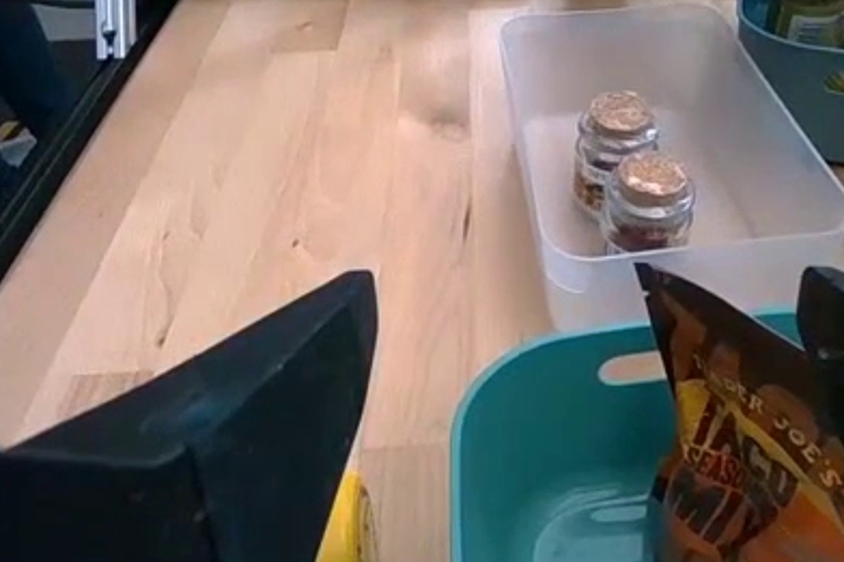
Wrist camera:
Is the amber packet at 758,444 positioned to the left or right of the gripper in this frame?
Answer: The answer is right.
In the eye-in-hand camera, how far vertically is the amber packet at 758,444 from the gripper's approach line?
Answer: Target offset 6.8 cm down.
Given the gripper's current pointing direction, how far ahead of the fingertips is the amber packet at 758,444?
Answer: Close to 4.7 cm.
